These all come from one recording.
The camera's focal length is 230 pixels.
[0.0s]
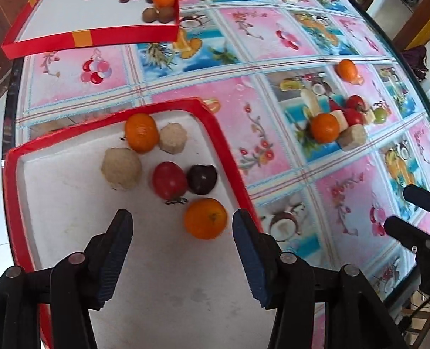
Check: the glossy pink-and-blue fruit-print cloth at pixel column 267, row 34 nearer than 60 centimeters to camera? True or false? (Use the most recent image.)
True.
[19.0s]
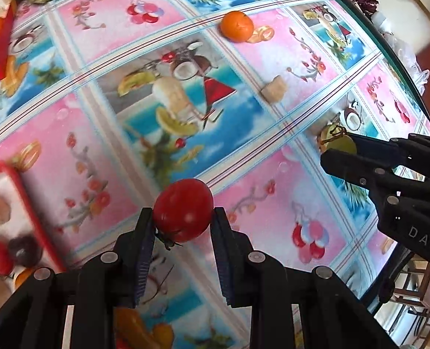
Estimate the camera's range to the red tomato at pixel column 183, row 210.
10.5 centimeters.
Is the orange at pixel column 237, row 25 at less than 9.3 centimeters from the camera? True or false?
False.
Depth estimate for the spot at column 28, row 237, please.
12.8 centimeters.
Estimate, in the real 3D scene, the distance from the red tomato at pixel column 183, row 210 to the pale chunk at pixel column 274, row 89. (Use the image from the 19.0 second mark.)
14.8 centimeters.
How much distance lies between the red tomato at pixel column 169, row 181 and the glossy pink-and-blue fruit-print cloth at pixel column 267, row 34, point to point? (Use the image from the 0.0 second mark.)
28.0 centimeters.
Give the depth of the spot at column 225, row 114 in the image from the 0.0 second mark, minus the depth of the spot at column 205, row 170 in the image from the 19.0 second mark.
5.7 centimeters.
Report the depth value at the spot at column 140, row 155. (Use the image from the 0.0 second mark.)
20.7 centimeters.
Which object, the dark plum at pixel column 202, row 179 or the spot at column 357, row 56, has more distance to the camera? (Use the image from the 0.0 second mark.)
The spot at column 357, row 56.
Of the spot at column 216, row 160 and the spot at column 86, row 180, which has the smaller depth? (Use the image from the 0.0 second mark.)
The spot at column 86, row 180.
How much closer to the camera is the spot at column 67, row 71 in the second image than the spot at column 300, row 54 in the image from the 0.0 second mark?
12.8 centimeters.
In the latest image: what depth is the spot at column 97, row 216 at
16.2 centimeters.
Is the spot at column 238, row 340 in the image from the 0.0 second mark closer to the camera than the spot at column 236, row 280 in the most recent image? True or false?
False.
